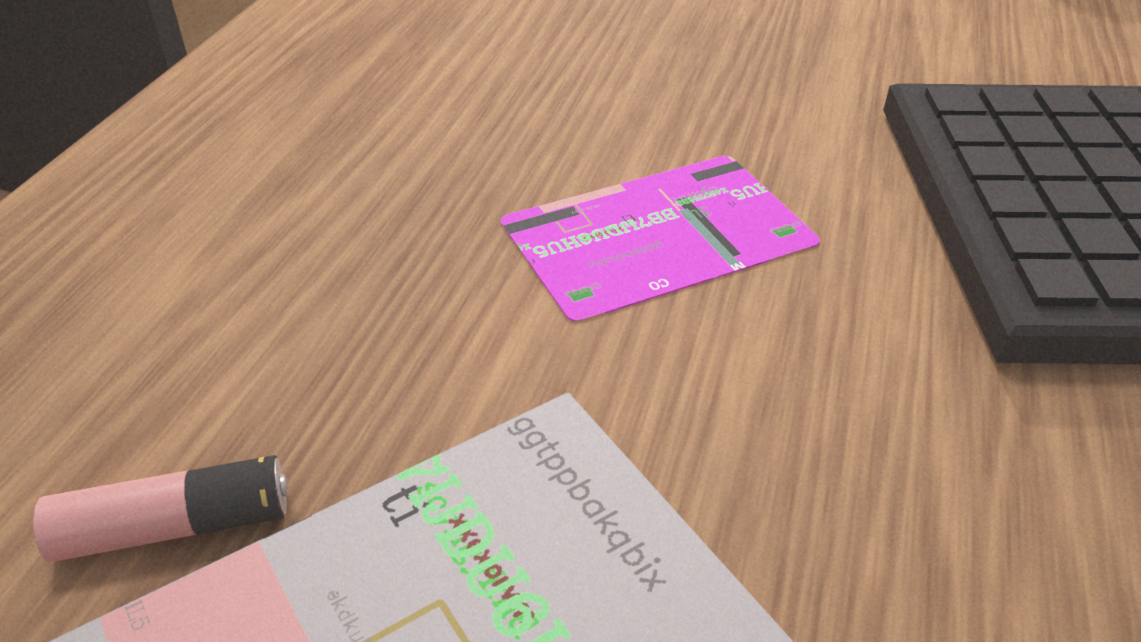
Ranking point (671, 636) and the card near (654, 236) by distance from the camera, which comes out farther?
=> the card near (654, 236)
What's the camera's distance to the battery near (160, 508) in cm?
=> 20.7 centimeters
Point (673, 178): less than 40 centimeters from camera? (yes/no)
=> yes
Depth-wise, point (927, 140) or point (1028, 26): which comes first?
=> point (927, 140)
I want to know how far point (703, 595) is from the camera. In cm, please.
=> 17.5 centimeters
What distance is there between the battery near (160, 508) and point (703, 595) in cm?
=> 11.7 centimeters
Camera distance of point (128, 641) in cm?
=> 16.7 centimeters
